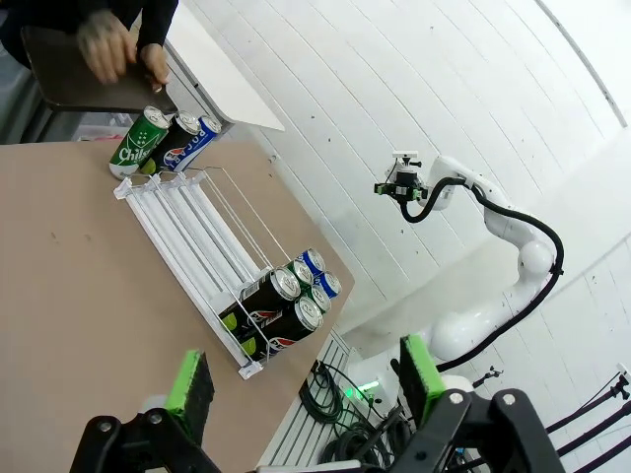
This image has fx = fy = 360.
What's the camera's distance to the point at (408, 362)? 0.124 metres.
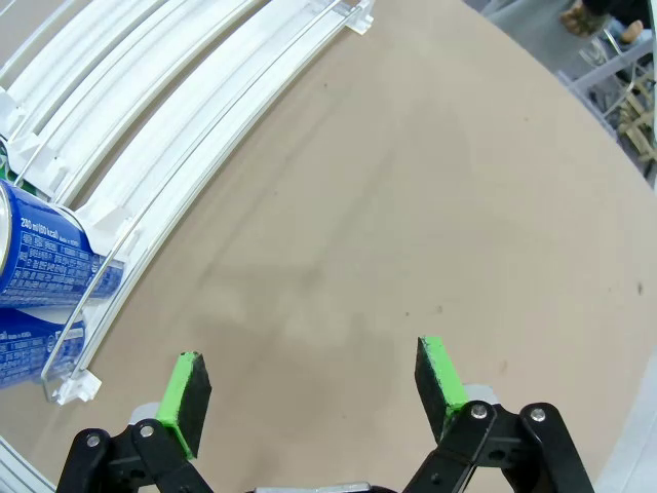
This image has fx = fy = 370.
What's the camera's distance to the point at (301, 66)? 0.266 metres.
